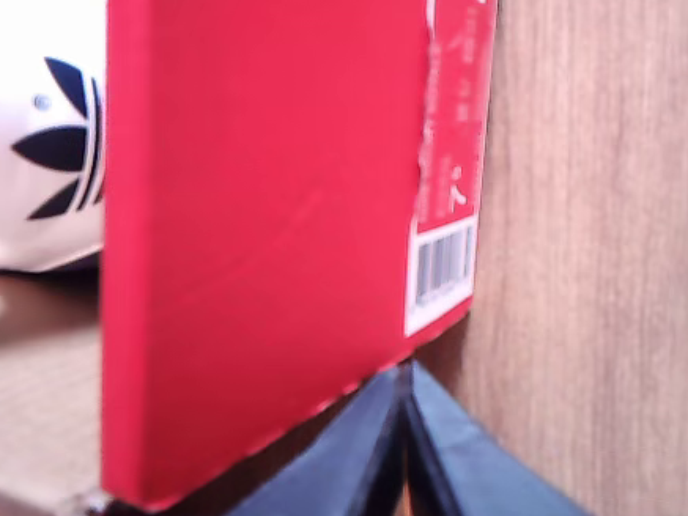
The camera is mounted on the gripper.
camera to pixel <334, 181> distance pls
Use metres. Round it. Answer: 0.11 metres
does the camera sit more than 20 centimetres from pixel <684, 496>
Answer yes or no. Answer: no
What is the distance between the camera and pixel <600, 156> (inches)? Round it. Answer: 6 inches
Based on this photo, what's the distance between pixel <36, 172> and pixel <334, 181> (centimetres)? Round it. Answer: 6 centimetres
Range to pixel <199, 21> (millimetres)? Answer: 77 millimetres
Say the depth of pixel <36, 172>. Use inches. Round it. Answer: 5 inches
